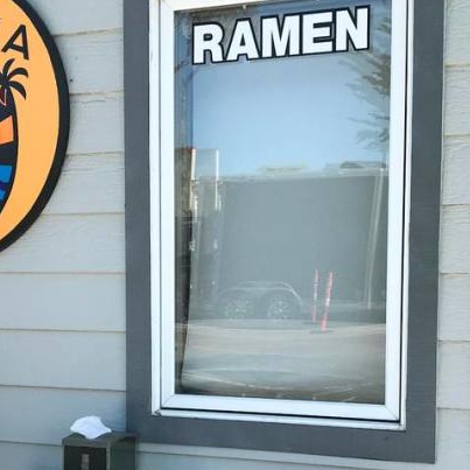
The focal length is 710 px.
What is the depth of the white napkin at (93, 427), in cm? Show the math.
Endpoints: (69, 429), (112, 431)
Real span ≈ 12.7 cm
Span in the image = √((112 − 69)² + (431 − 429)²) = 43 px
Distance from the camera = focal length × real span / span in the image = 710 × 12.7 / 43 = 209.7 cm
